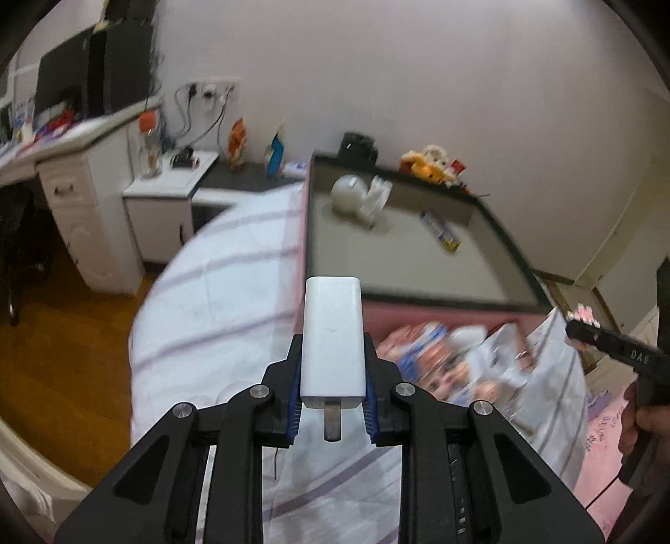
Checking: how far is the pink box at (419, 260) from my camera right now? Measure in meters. About 0.294 meters.
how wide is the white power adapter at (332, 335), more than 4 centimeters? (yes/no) No.
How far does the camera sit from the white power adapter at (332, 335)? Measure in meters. About 0.095 meters.
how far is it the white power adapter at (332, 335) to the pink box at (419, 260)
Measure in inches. About 9.0 inches.
